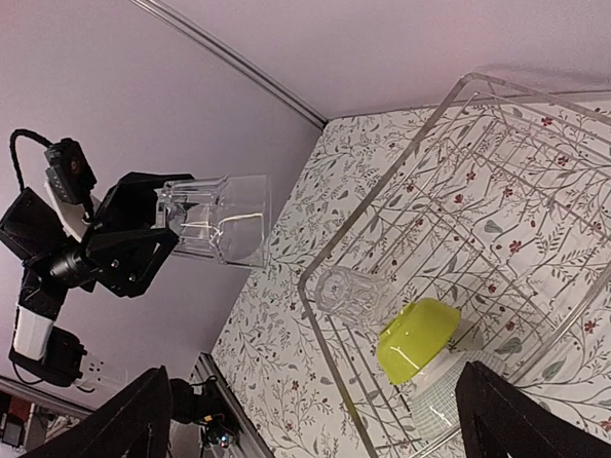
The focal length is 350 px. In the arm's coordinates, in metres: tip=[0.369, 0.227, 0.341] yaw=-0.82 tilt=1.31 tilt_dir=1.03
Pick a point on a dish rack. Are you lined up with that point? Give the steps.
Dish rack: pixel (494, 219)
Where the gripper would land if lowered vertically: (550, 408)
Offset right in the image ≈ 0.010 m (measured parallel to the ground, though from here the point appears left of the landing spot)
Offset up in the image ≈ 0.254 m
Image right, in the arm's axes = (cos(yaw), sin(yaw)) = (cos(-0.82), sin(-0.82)) = (0.682, -0.731)
Image up, in the arm's axes = (-sin(yaw), cos(yaw)) = (0.731, 0.682)
Move = offset right · image right + offset up · image up = 0.010 · (0.682, -0.731) + 0.254 · (0.731, 0.682) = (0.192, 0.166) m
New position = tip + move = (0.369, 0.227) + (0.192, 0.166) = (0.561, 0.393) m
Length of the move = √(0.192² + 0.166²) = 0.254 m
Lined up (within 0.02 m)? 0.254 ≥ 0.02, so no
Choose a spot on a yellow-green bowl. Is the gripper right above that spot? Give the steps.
Yellow-green bowl: pixel (423, 329)
Where the gripper would land if lowered vertically: (550, 408)
Offset right in the image ≈ -0.084 m
Offset up in the image ≈ 0.110 m
Image right, in the arm's axes = (cos(yaw), sin(yaw)) = (cos(-0.82), sin(-0.82)) = (0.682, -0.731)
Image up, in the arm's axes = (-sin(yaw), cos(yaw)) = (0.731, 0.682)
Move = offset right · image right + offset up · image up = -0.084 · (0.682, -0.731) + 0.110 · (0.731, 0.682) = (0.023, 0.136) m
New position = tip + move = (0.369, 0.227) + (0.023, 0.136) = (0.392, 0.363) m
Length of the move = √(0.023² + 0.136²) = 0.138 m
Lined up (within 0.02 m)? 0.138 ≥ 0.02, so no
